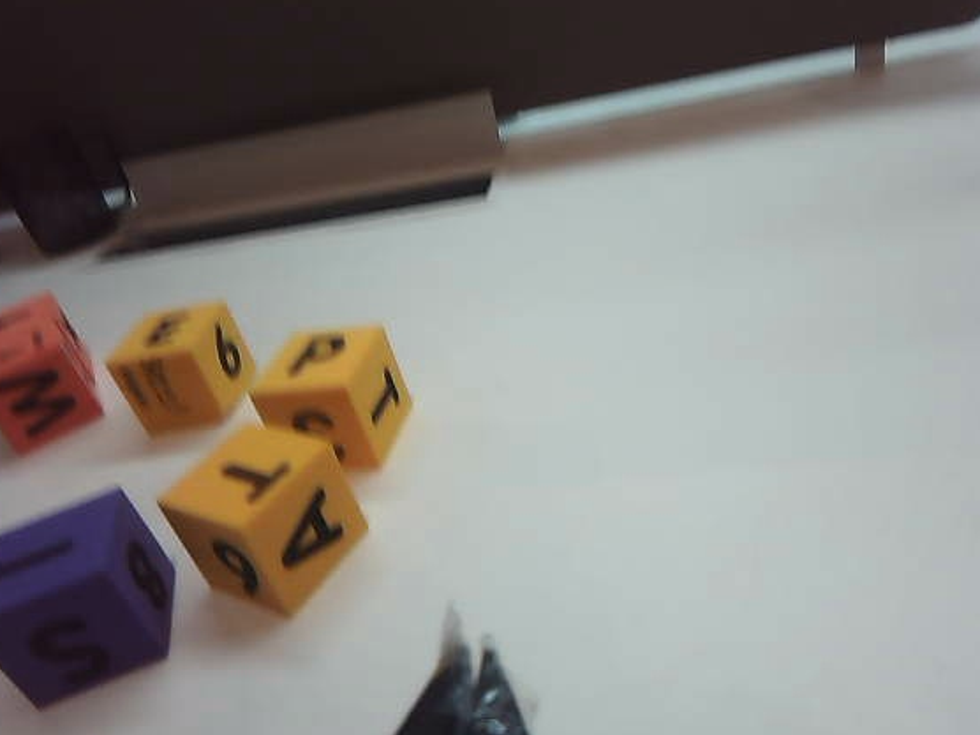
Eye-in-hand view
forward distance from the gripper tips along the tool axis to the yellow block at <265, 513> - 16.4 centimeters
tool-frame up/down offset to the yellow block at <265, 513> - 12.8 centimeters down
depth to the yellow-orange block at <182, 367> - 43.3 centimeters
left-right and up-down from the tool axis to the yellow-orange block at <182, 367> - 19.4 centimeters to the left / 14.9 centimeters down
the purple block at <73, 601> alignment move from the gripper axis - 16.8 centimeters to the left / 14.9 centimeters down
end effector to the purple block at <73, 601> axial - 13.9 centimeters
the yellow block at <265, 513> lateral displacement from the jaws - 10.2 centimeters to the left
